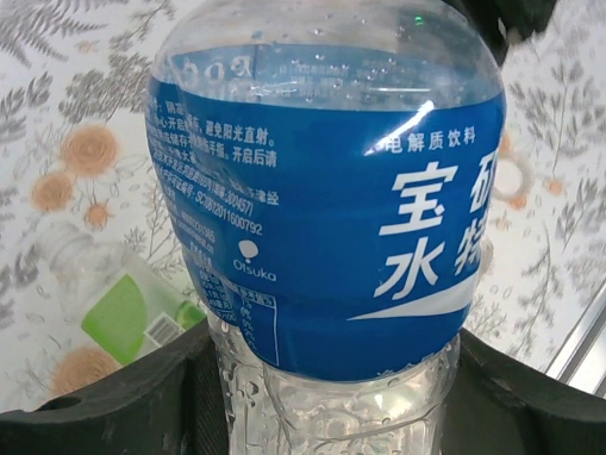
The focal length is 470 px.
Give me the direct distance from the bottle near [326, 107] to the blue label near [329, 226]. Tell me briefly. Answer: Best guess: 0.6 inches.
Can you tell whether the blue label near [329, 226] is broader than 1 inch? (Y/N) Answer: Y
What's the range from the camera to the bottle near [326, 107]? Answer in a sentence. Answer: It's roughly 2.3 inches from the lens.
